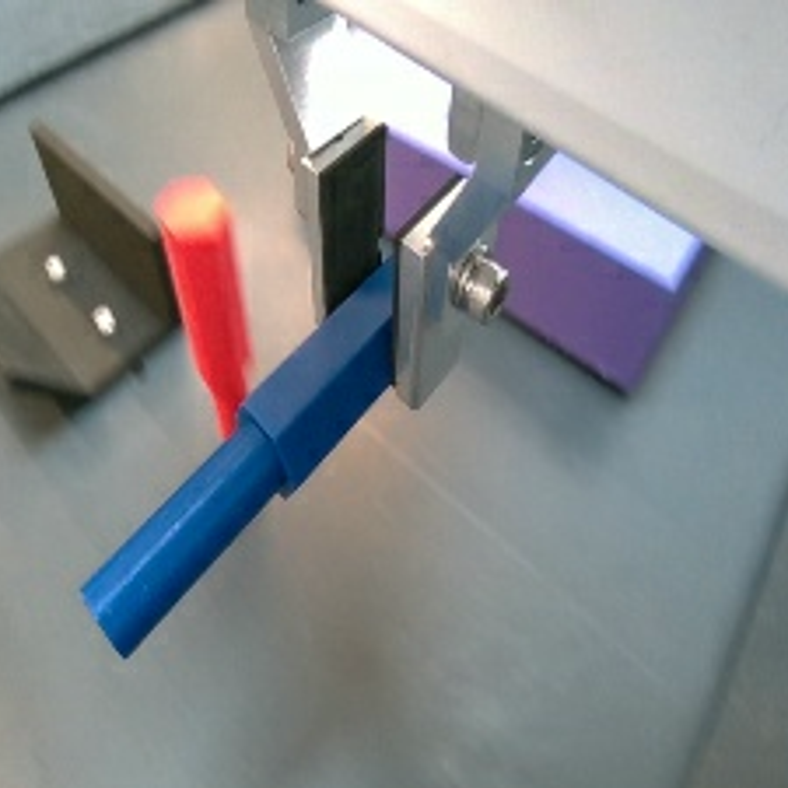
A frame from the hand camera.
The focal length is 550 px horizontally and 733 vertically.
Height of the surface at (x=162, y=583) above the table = 92 mm
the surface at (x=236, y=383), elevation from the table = 46 mm
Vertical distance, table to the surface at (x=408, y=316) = 114 mm
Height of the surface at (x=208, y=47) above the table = 0 mm
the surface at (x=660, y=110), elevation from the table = 173 mm
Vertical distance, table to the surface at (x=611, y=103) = 172 mm
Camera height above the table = 202 mm
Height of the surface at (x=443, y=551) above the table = 0 mm
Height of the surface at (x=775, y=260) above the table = 167 mm
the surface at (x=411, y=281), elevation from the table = 123 mm
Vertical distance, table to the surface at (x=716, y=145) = 172 mm
